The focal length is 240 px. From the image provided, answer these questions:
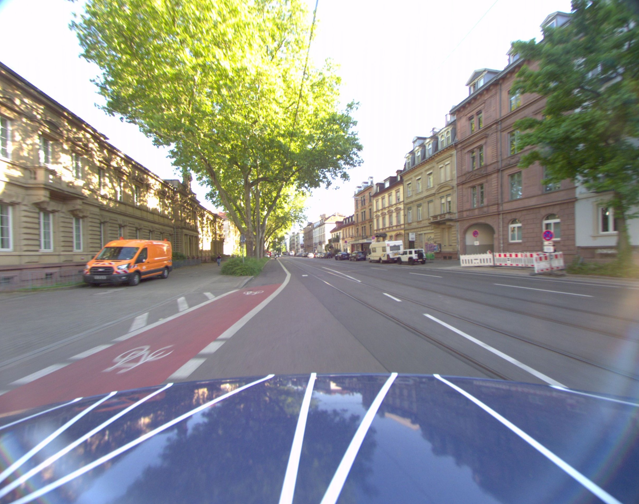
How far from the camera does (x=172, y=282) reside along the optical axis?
46.6 ft

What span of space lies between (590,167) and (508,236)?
1085cm

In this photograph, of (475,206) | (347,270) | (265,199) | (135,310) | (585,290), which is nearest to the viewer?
(135,310)

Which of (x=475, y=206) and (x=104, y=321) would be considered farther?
(x=475, y=206)

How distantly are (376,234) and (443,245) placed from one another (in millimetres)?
15394

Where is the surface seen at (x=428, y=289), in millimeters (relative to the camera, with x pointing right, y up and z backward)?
(4434, -1559, -9906)

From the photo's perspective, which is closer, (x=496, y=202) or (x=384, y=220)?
(x=496, y=202)

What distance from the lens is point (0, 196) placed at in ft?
34.6

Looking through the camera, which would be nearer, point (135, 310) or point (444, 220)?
point (135, 310)

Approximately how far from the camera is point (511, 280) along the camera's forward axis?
40.0 feet

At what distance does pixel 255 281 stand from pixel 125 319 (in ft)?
27.1

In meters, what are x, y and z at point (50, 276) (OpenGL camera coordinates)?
(-15.42, -1.42, -13.29)

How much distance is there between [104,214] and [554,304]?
26.1 meters

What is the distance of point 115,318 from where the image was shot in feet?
21.5

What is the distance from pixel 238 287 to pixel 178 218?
24.7m

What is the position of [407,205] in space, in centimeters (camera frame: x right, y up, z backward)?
(1307, 684, -3594)

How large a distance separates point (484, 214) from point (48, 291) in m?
31.3

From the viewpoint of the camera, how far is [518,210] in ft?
66.2

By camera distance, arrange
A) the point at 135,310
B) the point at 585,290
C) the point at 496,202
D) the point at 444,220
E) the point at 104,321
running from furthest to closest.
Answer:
1. the point at 444,220
2. the point at 496,202
3. the point at 585,290
4. the point at 135,310
5. the point at 104,321

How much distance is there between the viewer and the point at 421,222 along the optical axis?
108 feet

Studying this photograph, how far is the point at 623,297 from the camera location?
7.76 m

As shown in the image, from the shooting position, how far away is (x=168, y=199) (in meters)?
29.5

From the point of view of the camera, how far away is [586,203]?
52.9 ft
